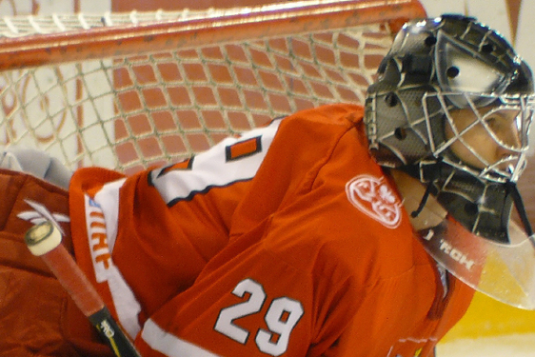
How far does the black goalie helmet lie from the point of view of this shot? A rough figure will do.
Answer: 1.4 metres
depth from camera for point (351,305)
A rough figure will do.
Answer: 1.3 metres
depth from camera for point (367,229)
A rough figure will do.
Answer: 1.3 metres
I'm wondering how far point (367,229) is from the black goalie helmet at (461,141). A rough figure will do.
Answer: 0.2 metres
